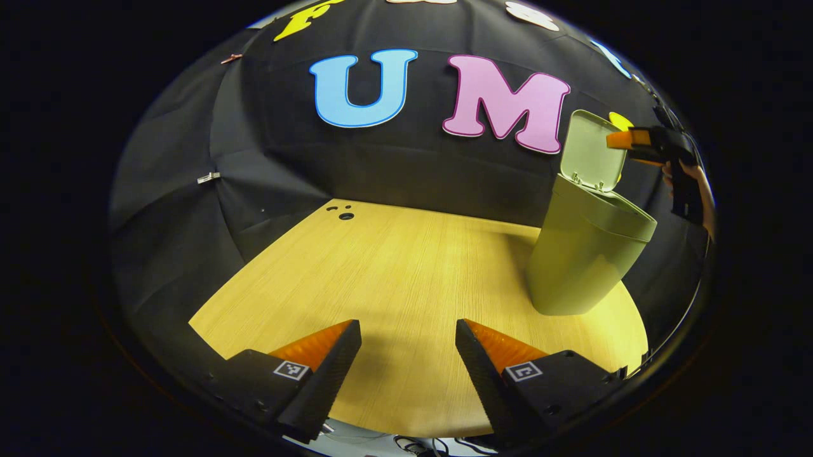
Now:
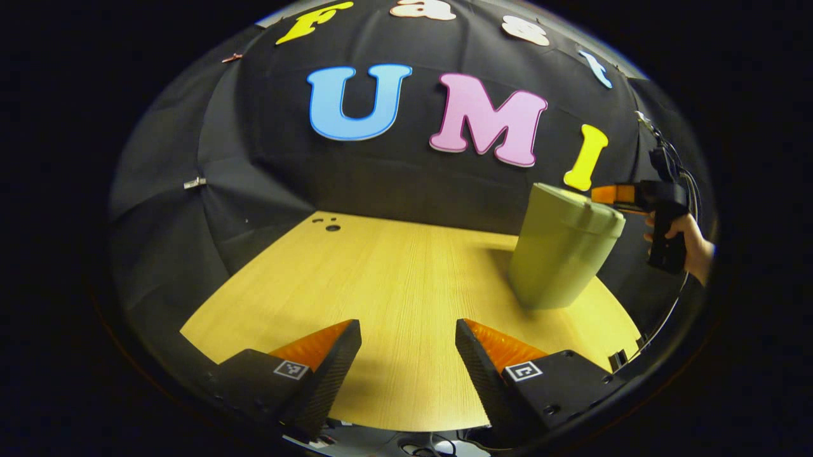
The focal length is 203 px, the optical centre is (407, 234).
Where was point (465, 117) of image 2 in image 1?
[480, 99]
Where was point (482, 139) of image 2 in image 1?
[500, 123]
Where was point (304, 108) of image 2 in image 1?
[309, 98]
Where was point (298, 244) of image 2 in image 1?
[310, 233]
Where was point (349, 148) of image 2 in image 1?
[360, 135]
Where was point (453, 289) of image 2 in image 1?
[463, 285]
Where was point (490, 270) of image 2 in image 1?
[506, 265]
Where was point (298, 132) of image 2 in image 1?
[306, 123]
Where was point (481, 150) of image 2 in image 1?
[500, 134]
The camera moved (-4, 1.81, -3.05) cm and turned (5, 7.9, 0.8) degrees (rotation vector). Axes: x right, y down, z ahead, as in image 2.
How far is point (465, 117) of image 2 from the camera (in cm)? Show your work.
In image 1: (480, 99)
Lens distortion: too large to triangulate
Estimated depth ≈ 49.1 cm
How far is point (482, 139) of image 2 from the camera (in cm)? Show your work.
In image 1: (500, 123)
Lens distortion: too large to triangulate
Estimated depth ≈ 52.1 cm
